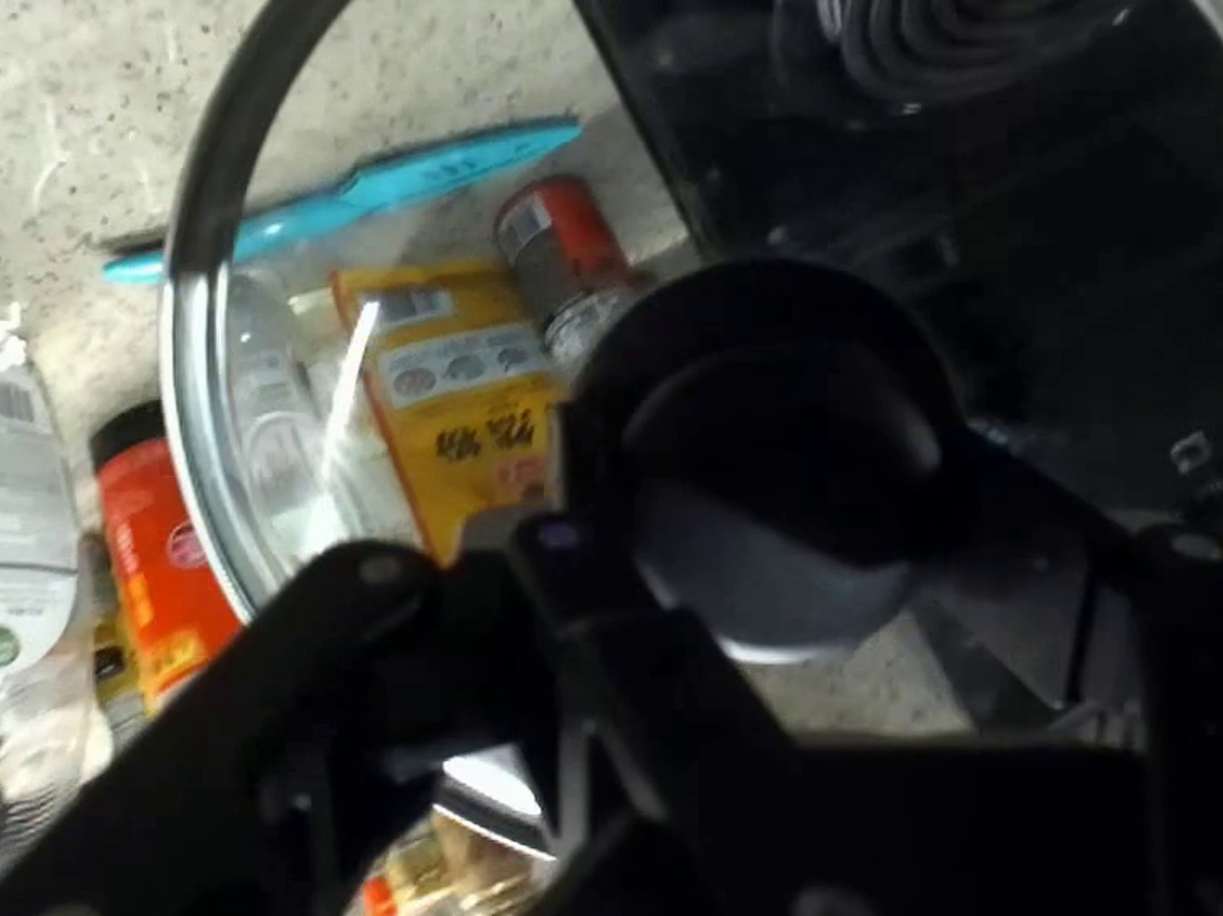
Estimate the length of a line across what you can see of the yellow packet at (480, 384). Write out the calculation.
Real span ≈ 8.4 cm
Edges: (380, 423), (549, 358)
Span in the image = √((549 − 380)² + (423 − 358)²) = 181 px
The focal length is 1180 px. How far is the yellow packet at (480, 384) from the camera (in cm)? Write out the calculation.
Distance = focal length × real span / span in the image = 1180 × 8.4 / 181 = 54.8 cm
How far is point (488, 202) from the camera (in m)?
0.539
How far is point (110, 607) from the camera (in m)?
0.654
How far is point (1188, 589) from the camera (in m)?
0.112
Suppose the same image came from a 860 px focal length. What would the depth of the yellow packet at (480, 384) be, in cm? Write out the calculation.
Distance = focal length × real span / span in the image = 860 × 8.4 / 181 = 39.9 cm
